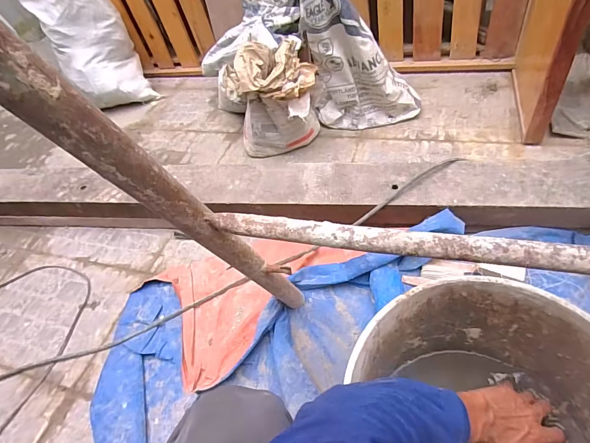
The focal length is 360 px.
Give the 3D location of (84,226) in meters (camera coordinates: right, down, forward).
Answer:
(-0.639, 0.015, 1.136)

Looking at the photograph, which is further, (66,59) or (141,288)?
(66,59)

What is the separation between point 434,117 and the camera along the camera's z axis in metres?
1.13

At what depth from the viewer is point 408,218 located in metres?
0.81

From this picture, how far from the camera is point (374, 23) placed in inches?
49.61

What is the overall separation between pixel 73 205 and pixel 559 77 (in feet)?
4.29

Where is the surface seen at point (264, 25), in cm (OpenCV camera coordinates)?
(-9.6, -63.3, 117.4)

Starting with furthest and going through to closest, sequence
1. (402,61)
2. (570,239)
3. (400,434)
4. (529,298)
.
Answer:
1. (402,61)
2. (570,239)
3. (529,298)
4. (400,434)

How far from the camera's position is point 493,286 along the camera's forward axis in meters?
0.43

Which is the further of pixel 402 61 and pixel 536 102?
pixel 402 61

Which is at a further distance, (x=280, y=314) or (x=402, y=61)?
(x=402, y=61)

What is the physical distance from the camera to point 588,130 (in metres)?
0.95

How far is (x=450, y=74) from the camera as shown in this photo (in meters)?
1.31

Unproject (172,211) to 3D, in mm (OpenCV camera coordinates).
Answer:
(-126, -10, 382)

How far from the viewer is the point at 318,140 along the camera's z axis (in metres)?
1.18

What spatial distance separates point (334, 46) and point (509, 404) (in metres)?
0.95

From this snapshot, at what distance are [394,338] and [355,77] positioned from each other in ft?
2.73

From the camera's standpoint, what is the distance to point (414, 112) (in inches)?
44.93

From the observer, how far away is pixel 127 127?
145.7 cm

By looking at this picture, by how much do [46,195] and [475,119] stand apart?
4.245 ft

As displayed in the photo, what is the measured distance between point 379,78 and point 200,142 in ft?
2.16

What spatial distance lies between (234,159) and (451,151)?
673 millimetres

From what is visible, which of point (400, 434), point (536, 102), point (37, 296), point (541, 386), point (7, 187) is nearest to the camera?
point (400, 434)
